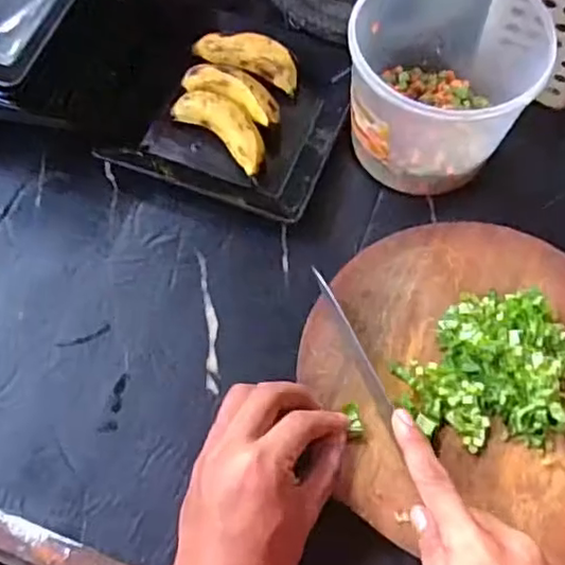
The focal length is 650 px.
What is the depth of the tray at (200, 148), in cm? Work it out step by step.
Opposite edges: (94, 148), (298, 220)
Real size ≈ 20.0 cm
Apparent size = √((298 − 94)² + (220 − 148)²) = 216 px
Depth = focal length × real size ÷ apparent size = 650 × 20.0 ÷ 216 = 60.2 cm
